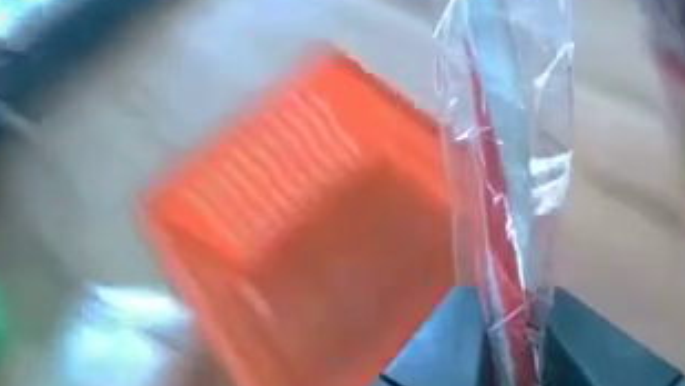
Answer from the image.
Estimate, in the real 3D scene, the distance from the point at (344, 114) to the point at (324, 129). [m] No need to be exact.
0.01 meters
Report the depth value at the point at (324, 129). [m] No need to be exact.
0.34 meters
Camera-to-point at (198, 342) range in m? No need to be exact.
0.31 meters
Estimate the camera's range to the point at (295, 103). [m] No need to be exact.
0.33 meters
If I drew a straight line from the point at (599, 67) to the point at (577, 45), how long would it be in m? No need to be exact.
0.02 meters
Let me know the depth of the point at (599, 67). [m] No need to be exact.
0.32 meters
